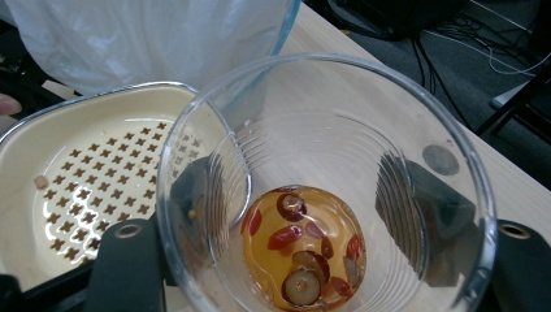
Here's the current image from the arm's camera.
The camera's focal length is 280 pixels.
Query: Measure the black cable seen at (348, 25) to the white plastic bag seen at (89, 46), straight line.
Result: About 1.781 m
